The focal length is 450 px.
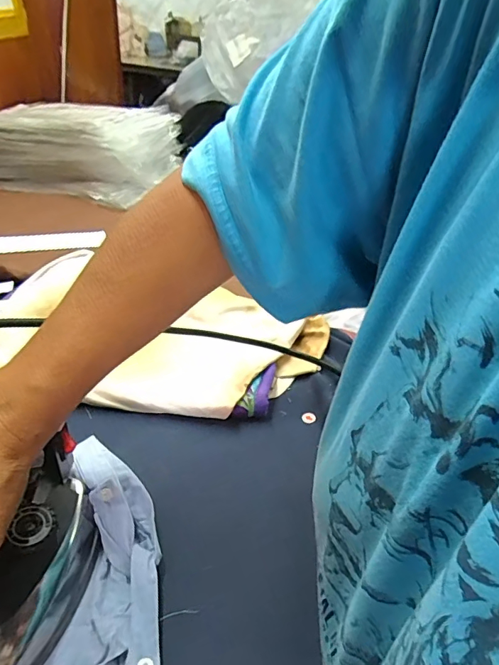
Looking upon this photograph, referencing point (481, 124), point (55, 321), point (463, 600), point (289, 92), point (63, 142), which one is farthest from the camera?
point (63, 142)

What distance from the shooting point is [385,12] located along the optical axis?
0.20 meters

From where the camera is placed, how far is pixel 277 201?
0.26m

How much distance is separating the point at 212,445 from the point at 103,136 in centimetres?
65.0

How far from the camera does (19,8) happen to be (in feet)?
3.61

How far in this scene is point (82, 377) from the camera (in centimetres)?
27.2

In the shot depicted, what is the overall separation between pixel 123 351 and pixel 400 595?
0.687 ft

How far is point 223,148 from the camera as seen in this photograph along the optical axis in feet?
0.91

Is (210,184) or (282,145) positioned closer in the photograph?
(282,145)

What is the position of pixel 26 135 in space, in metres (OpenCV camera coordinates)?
(-0.427, -0.363, 0.930)

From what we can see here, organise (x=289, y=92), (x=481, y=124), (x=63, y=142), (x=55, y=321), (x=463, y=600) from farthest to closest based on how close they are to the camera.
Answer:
(x=63, y=142) > (x=55, y=321) > (x=289, y=92) > (x=481, y=124) > (x=463, y=600)

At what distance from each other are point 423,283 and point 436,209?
0.03 m

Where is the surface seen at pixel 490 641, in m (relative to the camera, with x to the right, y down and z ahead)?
(0.075, 0.097, 0.128)

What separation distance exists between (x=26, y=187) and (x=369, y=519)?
97.6 centimetres

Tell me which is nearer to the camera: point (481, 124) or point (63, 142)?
point (481, 124)

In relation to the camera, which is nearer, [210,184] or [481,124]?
[481,124]

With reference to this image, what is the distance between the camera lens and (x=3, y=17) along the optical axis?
1.05 m

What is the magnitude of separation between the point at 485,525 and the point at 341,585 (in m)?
0.15

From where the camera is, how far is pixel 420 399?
18.1cm

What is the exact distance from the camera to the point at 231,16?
1.21 metres

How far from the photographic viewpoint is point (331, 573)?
10.12 inches

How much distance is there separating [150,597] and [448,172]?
0.32 m

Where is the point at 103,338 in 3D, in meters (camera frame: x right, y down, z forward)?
(-0.089, 0.007, 0.277)
